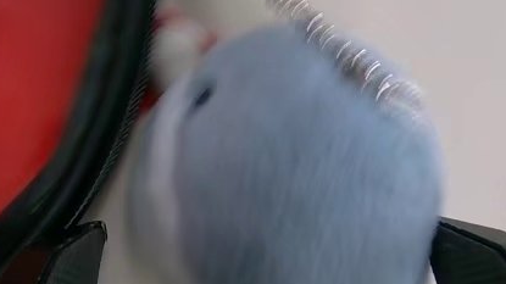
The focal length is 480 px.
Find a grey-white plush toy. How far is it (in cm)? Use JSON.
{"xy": [304, 207], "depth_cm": 8.5}
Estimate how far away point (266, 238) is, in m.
0.086
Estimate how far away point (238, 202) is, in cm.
8.7
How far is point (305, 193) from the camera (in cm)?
8.5
